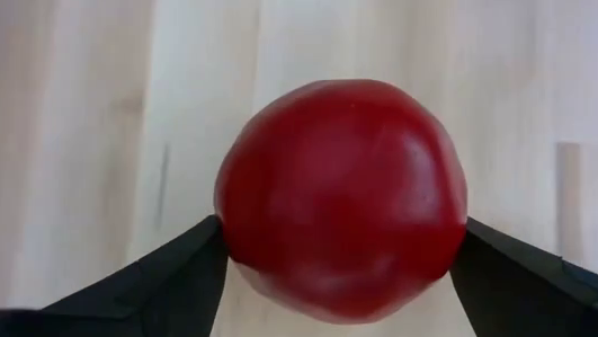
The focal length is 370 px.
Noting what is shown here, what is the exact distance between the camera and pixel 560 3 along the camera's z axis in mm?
160

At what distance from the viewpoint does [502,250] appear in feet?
0.256

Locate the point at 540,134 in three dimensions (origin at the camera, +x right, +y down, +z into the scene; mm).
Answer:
(103, -15, 153)

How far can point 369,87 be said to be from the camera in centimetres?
9.2

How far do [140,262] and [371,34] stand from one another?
130mm

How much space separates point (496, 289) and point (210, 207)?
10.7 centimetres

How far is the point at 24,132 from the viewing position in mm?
155

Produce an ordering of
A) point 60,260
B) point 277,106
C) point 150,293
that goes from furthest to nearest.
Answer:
point 60,260
point 277,106
point 150,293

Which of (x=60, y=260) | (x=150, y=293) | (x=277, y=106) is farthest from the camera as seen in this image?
(x=60, y=260)

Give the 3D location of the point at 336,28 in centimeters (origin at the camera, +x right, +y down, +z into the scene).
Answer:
(1.6, -6.1, 15.9)

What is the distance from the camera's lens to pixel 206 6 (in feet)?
0.528

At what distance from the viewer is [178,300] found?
7.3cm

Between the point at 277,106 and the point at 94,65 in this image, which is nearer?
the point at 277,106

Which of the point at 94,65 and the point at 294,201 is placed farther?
the point at 94,65

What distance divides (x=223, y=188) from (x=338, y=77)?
0.084 metres

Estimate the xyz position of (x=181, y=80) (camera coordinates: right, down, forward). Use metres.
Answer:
(-0.049, -0.037, 0.157)

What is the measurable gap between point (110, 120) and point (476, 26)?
16.2 centimetres

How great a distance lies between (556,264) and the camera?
7.2 cm

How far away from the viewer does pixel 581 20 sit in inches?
6.27

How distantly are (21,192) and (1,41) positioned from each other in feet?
0.214

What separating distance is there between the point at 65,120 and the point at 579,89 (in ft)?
0.722

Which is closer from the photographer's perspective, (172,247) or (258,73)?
(172,247)

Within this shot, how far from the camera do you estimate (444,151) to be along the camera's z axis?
8.9 cm
